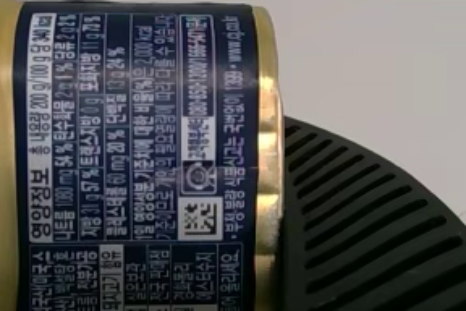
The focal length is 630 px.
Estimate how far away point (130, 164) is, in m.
0.10
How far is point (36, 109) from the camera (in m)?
0.10
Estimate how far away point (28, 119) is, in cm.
9.5
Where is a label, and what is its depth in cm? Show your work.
Pixel: (135, 96)
Edge pixels: (20, 262), (253, 262)
Apparent span = 253 - 20 = 233 px
True span ~ 3.6 cm
Distance = focal length * true span / apparent span = 630 * 3.6 / 233 = 9.7 cm
